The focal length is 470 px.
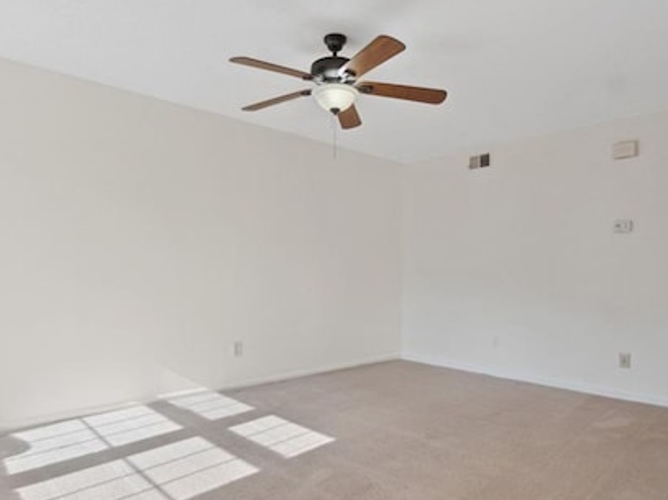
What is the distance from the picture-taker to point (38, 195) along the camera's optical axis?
3.31 metres

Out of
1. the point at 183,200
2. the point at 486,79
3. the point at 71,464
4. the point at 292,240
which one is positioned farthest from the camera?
the point at 292,240

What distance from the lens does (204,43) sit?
2.88 m

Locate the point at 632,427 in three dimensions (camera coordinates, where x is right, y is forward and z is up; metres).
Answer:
(2.12, 3.20, -1.26)

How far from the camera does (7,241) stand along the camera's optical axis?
319 centimetres

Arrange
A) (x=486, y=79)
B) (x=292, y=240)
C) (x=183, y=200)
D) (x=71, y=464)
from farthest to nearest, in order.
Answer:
(x=292, y=240)
(x=183, y=200)
(x=486, y=79)
(x=71, y=464)

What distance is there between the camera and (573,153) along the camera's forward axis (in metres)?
4.32

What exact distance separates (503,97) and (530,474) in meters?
2.69

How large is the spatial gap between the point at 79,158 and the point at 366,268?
311 cm

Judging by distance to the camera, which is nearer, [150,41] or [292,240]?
[150,41]

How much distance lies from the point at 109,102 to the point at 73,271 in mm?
1289

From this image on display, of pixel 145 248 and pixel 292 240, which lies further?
pixel 292 240

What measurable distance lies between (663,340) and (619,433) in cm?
114

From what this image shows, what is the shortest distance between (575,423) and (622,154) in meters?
2.32

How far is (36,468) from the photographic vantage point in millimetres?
2588

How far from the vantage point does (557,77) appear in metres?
3.23

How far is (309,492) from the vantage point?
7.54 ft

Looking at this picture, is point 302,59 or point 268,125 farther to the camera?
point 268,125

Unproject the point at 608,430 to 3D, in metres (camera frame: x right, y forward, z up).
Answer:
(1.91, 3.13, -1.25)

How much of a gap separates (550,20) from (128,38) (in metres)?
2.39

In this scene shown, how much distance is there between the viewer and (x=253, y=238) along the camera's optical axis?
4465 millimetres

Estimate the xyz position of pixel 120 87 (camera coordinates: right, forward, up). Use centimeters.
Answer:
(-161, 365, 122)

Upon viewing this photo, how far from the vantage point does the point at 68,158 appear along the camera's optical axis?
135 inches
